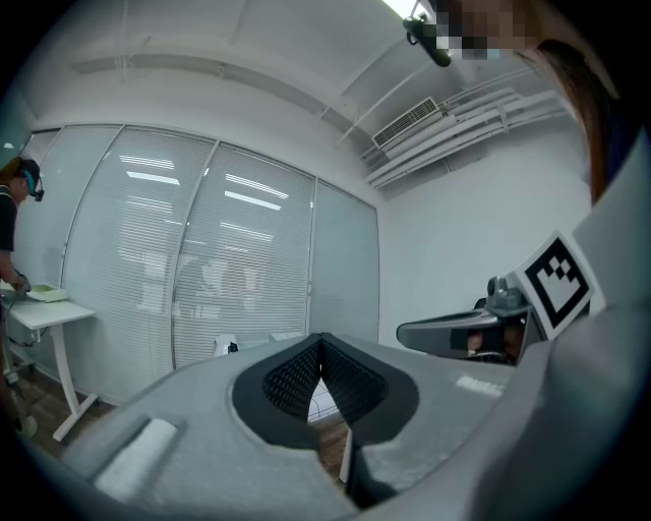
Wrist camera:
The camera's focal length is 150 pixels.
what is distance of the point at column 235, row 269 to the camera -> Roughly 1052 millimetres.
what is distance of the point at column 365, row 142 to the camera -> Roughly 2201 millimetres.
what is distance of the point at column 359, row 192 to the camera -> Roughly 1984 millimetres.
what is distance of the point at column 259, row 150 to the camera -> Roughly 1254 millimetres.
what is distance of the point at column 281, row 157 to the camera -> Roughly 1388 millimetres.
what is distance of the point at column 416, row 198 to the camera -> Roughly 1824 millimetres.
